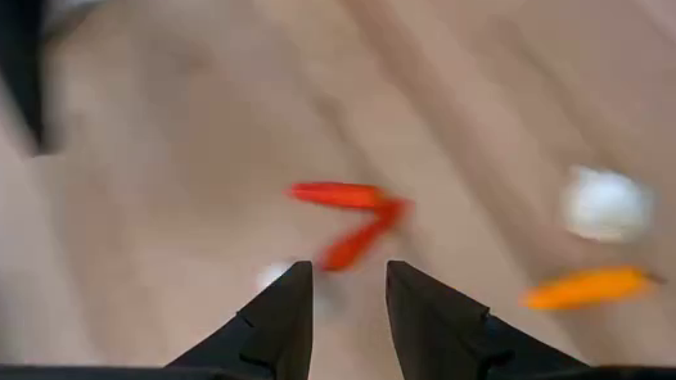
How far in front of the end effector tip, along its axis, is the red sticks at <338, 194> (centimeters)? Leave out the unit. 11.9
